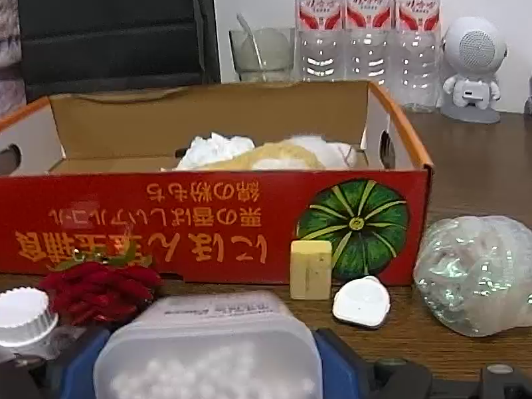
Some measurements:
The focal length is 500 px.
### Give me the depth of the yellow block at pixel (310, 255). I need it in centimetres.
about 24.8 centimetres

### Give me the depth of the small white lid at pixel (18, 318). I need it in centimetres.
about 23.9 centimetres

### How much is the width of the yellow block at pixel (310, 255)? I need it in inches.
about 0.8 inches

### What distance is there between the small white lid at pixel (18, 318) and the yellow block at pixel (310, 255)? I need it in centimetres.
about 15.4 centimetres

